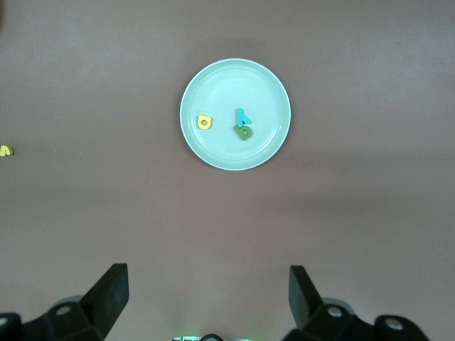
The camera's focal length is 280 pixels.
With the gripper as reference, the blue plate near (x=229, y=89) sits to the right.
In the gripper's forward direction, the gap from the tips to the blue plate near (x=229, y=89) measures 14.0 inches.
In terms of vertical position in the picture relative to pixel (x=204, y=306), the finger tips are further up.
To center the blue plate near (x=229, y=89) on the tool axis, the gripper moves 0.6 inches to the right and 6.7 inches up.
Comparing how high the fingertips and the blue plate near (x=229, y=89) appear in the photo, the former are lower.
